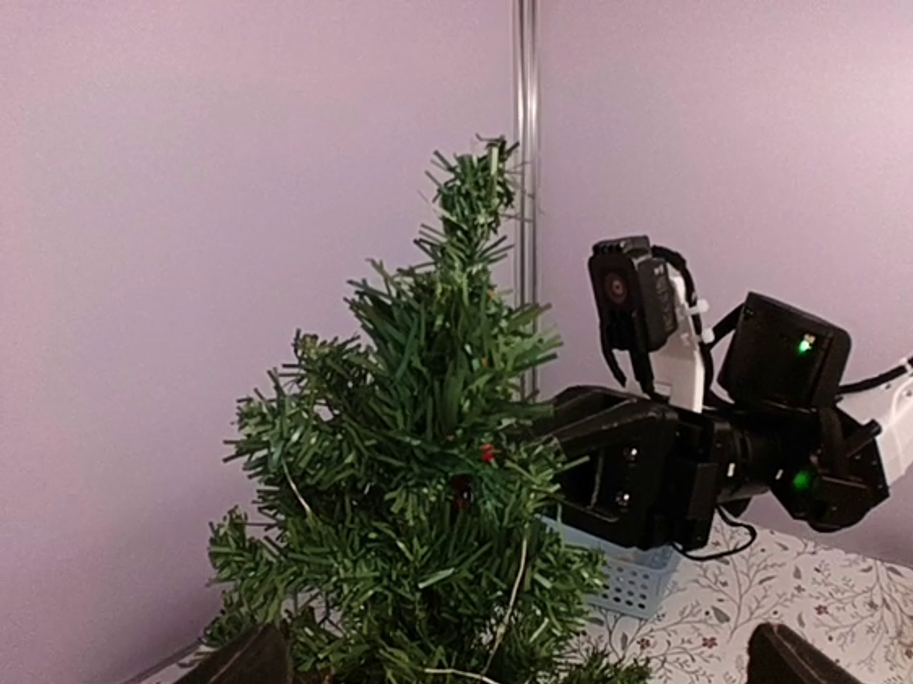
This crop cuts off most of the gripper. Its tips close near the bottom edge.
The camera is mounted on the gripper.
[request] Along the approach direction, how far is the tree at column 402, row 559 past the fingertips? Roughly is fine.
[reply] ~9 cm
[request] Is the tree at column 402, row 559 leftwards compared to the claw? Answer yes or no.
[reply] yes
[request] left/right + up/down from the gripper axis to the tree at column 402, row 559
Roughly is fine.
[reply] left: 4 cm, down: 6 cm
